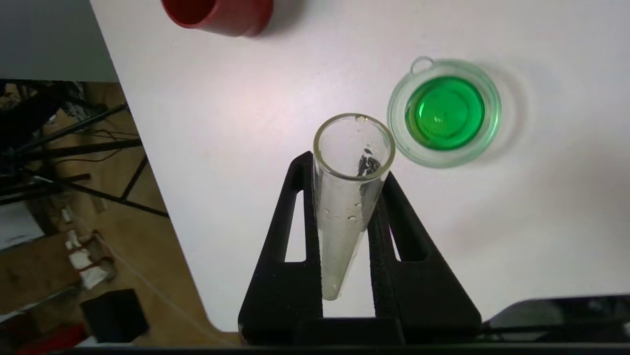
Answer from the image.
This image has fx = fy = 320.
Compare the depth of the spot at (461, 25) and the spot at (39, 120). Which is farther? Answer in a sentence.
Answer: The spot at (39, 120), it's more distant.
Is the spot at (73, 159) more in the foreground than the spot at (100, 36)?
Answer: No.
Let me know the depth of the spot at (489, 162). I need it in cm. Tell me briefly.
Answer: Around 29.0 centimetres.
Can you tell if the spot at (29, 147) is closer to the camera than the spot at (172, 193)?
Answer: No.
